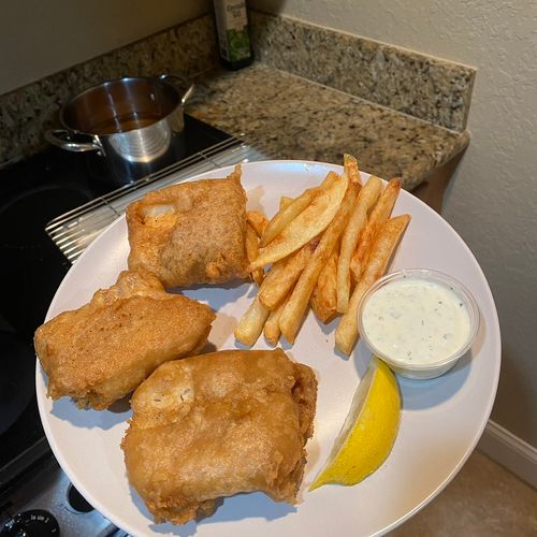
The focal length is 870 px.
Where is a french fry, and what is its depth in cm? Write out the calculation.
Position in the image: (316, 266)
Endpoints: (284, 335), (354, 185)
Apparent size = sqrt((354 - 284)^2 + (335 - 185)^2) = 166 px
Actual size ≈ 9.4 cm
Distance from the camera = focal length * actual size / apparent size = 870 * 9.4 / 166 = 49.3 cm
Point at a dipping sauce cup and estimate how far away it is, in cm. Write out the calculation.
Position in the image: (418, 321)
Endpoints: (359, 313), (477, 331)
Apparent size = sqrt((477 - 359)^2 + (331 - 313)^2) = 119 px
Actual size ≈ 6.5 cm
Distance from the camera = focal length * actual size / apparent size = 870 * 6.5 / 119 = 47.5 cm
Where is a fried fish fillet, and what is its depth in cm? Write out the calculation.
Position in the image: (218, 431)
Endpoints: (128, 476), (315, 383)
Apparent size = sqrt((315 - 128)^2 + (476 - 383)^2) = 209 px
Actual size ≈ 10.2 cm
Distance from the camera = focal length * actual size / apparent size = 870 * 10.2 / 209 = 42.5 cm
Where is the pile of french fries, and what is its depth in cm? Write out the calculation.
Position in the image: (319, 256)
Endpoints: (248, 344), (394, 178)
Apparent size = sqrt((394 - 248)^2 + (344 - 178)^2) = 221 px
Actual size ≈ 12.7 cm
Distance from the camera = focal length * actual size / apparent size = 870 * 12.7 / 221 = 50.0 cm
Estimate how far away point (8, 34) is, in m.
0.61
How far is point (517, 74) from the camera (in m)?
0.54
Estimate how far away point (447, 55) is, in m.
0.57
